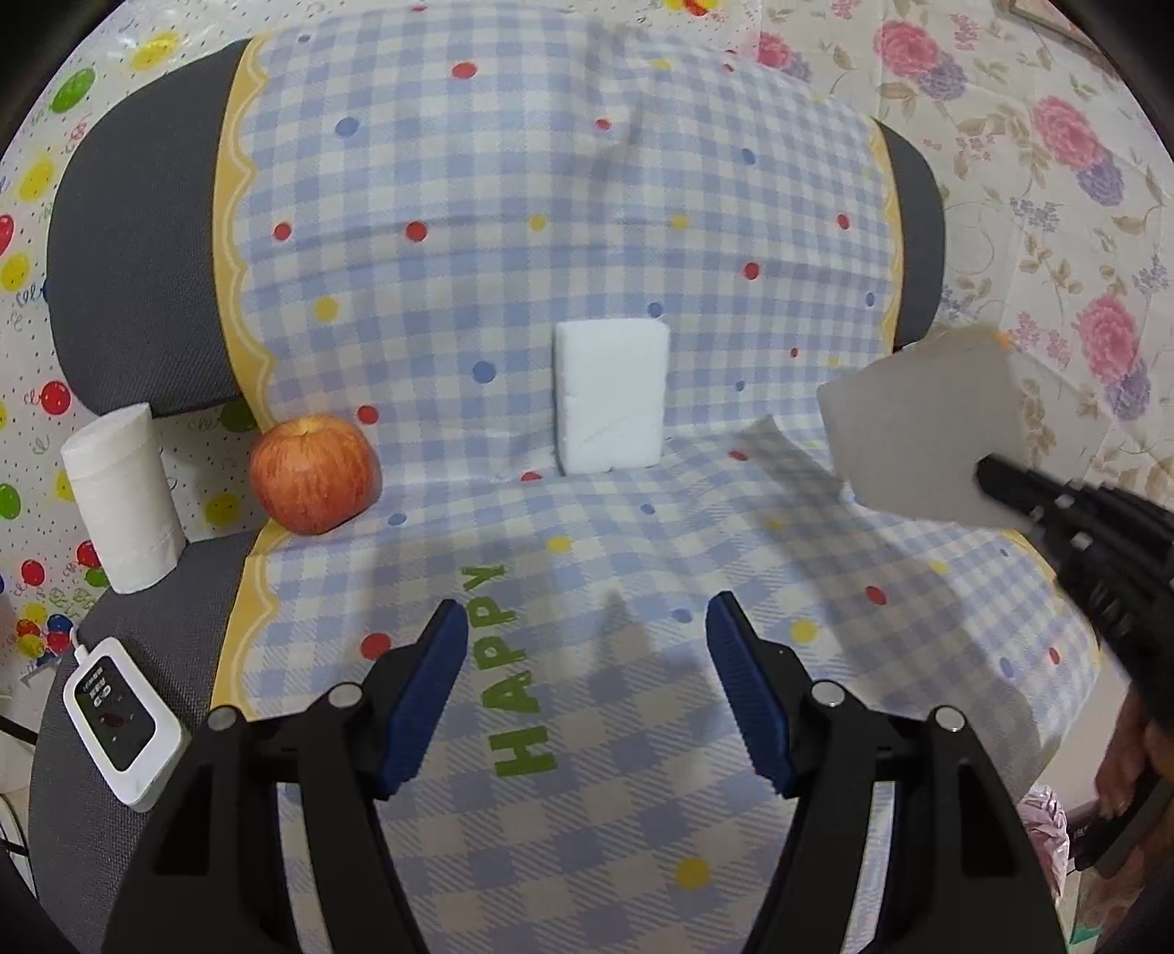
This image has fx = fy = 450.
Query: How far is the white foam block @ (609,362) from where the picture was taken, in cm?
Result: 26.9 cm
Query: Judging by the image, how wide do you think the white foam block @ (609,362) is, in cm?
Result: 7.0 cm
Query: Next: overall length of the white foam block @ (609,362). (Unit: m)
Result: 0.099 m
